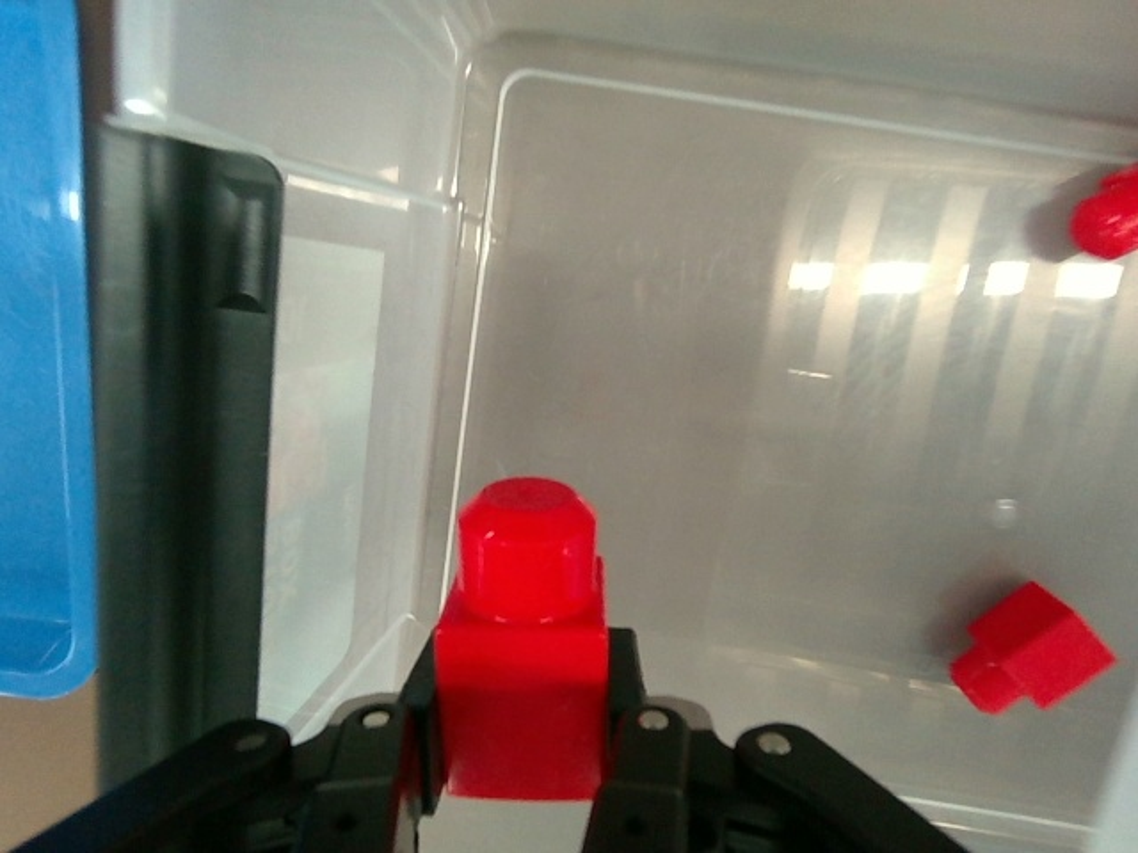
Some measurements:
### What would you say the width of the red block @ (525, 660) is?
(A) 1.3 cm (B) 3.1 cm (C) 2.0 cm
B

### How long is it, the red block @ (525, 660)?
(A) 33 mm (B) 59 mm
B

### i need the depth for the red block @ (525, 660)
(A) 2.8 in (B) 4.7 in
B

